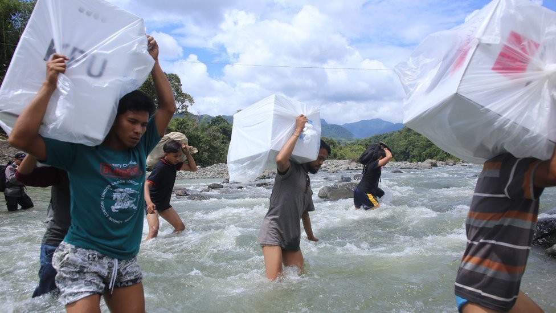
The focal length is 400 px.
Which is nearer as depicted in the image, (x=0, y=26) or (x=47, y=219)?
(x=47, y=219)

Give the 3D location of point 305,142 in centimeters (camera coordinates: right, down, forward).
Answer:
(24, -13, 349)

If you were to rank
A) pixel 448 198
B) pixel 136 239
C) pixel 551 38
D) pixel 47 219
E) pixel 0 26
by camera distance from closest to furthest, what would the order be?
1. pixel 551 38
2. pixel 136 239
3. pixel 47 219
4. pixel 448 198
5. pixel 0 26

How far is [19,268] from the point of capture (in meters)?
5.04

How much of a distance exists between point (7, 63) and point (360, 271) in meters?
25.4

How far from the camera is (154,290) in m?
4.26

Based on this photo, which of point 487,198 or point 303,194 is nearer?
point 487,198

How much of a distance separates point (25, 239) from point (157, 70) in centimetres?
595

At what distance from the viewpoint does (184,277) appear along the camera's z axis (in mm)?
4723

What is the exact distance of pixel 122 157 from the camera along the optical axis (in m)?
2.23

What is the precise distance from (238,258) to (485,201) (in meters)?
4.17

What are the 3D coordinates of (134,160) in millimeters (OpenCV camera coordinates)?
(-830, 23, 2287)

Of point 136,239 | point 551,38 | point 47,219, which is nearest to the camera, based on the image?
point 551,38

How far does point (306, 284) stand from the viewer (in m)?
4.03

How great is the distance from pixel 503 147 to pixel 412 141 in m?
63.3

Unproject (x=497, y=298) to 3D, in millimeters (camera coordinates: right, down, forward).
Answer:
(1053, 680, 1901)

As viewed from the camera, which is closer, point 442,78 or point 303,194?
point 442,78

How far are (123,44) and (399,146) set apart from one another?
215ft

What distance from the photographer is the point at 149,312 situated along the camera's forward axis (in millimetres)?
3619

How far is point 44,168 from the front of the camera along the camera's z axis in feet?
8.67

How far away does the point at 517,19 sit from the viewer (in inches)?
74.2

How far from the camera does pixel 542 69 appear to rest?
5.88ft

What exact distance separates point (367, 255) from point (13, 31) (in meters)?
27.3
